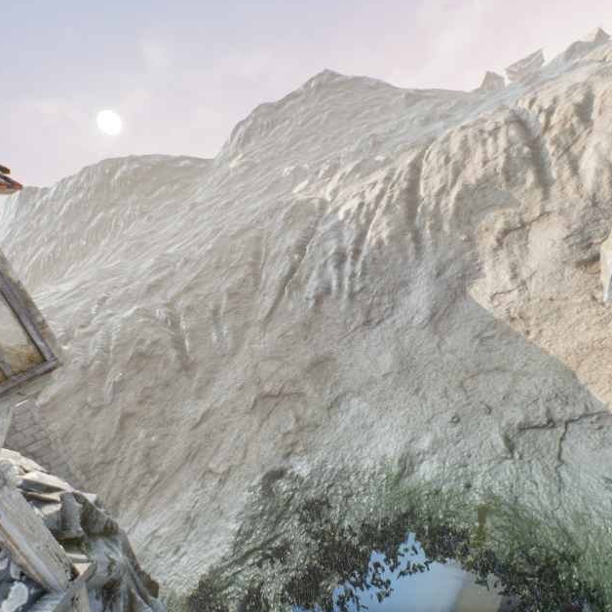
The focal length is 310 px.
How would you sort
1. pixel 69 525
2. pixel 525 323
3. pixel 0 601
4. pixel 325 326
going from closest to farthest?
pixel 0 601 < pixel 69 525 < pixel 525 323 < pixel 325 326

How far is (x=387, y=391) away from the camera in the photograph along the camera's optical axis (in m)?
16.0

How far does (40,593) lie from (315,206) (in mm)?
38603

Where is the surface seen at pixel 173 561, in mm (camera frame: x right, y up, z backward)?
(-5423, -10494, -12749)

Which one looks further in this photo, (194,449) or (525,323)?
(194,449)

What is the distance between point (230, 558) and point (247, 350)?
1329cm

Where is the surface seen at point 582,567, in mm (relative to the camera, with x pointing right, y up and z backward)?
(6808, -6448, -7630)

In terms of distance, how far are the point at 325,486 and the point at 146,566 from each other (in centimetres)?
830

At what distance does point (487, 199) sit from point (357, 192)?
1605 centimetres

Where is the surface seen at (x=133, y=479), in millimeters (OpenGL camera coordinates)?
(-9797, -9896, -17718)

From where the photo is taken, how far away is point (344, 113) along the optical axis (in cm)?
7895

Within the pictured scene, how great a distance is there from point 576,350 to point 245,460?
1559 cm

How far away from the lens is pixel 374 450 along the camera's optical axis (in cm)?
1346

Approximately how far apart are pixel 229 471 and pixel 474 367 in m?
12.9

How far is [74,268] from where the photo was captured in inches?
3077

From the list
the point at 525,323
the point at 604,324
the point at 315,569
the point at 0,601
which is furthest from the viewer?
the point at 525,323

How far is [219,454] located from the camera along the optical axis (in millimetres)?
16715

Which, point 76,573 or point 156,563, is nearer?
point 76,573

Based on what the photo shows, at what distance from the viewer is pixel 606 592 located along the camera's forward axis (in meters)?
7.09

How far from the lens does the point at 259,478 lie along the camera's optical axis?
1448cm

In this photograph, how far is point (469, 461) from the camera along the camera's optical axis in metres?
11.2

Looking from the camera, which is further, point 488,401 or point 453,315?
point 453,315

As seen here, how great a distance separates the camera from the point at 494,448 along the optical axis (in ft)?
36.7
